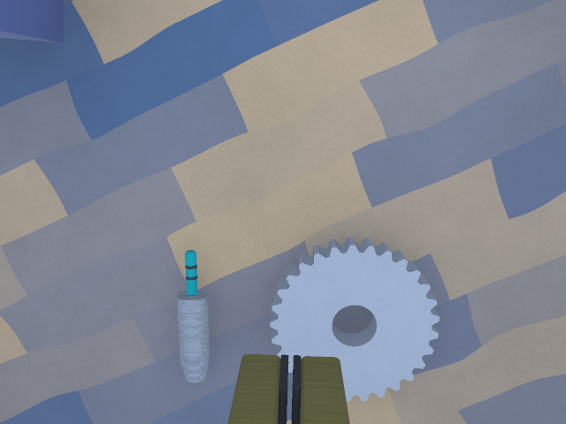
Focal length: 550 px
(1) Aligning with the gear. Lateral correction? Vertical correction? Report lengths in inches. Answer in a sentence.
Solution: The horizontal and vertical correction to target the gear is 0.9 inches to the right and 0.4 inches up.
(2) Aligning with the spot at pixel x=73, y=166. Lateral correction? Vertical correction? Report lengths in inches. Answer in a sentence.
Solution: The horizontal and vertical correction to target the spot at pixel x=73, y=166 is 2.6 inches to the left and 1.7 inches up.
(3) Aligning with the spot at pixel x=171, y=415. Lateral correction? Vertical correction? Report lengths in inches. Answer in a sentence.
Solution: The horizontal and vertical correction to target the spot at pixel x=171, y=415 is 1.6 inches to the left and 1.6 inches down.
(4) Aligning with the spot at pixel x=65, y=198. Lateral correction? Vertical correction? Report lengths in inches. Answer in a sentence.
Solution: The horizontal and vertical correction to target the spot at pixel x=65, y=198 is 2.8 inches to the left and 1.3 inches up.
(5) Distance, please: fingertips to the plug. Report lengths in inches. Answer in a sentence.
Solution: Right now, the plug is 2.0 inches from the gripper tips.
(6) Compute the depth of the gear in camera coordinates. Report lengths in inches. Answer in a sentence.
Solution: Relative to the camera, the gear sits at a depth of 6.4 inches.
